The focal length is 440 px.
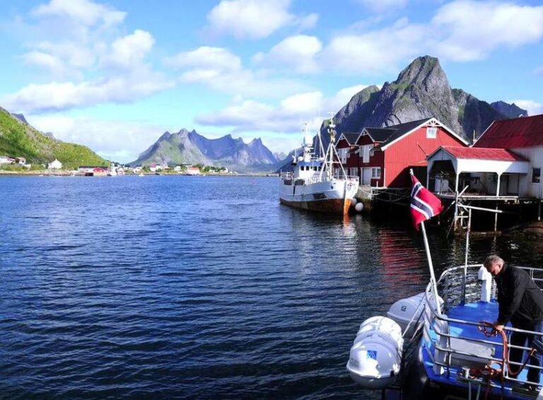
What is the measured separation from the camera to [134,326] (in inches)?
592

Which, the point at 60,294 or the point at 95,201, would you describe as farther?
the point at 95,201

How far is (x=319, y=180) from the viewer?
181ft

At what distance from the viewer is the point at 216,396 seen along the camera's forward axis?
10.7 m

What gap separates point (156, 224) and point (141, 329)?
28624 mm

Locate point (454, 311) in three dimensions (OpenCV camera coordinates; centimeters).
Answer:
(482, 291, 1166)

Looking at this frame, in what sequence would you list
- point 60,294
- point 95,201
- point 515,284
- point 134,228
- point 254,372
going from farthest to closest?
point 95,201, point 134,228, point 60,294, point 254,372, point 515,284

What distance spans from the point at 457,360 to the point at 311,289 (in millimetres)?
11385

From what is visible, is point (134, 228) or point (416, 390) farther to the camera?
point (134, 228)

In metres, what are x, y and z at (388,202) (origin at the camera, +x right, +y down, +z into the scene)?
(13.02, 0.24, 49.44)

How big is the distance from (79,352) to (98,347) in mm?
563

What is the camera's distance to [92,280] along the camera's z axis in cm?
2094

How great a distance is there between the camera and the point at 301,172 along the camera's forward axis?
6119 centimetres

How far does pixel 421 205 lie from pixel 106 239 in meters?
27.8

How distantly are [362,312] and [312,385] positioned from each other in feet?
18.7

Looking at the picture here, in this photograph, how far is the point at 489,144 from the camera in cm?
4622

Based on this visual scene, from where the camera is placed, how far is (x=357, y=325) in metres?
15.2

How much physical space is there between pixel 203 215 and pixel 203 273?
29.8m

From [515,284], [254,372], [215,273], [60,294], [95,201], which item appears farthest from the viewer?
[95,201]

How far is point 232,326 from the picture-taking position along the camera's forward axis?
15047mm

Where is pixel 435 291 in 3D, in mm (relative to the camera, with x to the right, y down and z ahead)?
(3421, 1906, 9289)

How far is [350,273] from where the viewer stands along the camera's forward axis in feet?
75.3

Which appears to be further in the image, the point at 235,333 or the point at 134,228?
the point at 134,228
